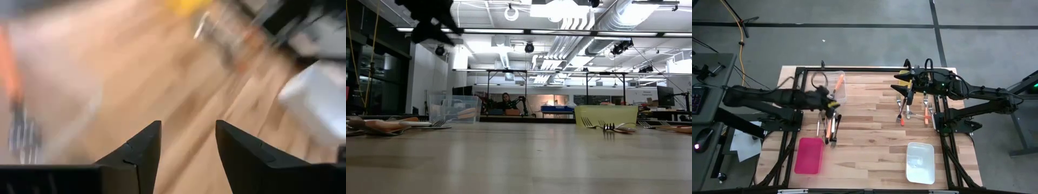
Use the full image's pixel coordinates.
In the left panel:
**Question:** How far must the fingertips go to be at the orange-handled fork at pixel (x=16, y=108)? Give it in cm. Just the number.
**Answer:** 27.4

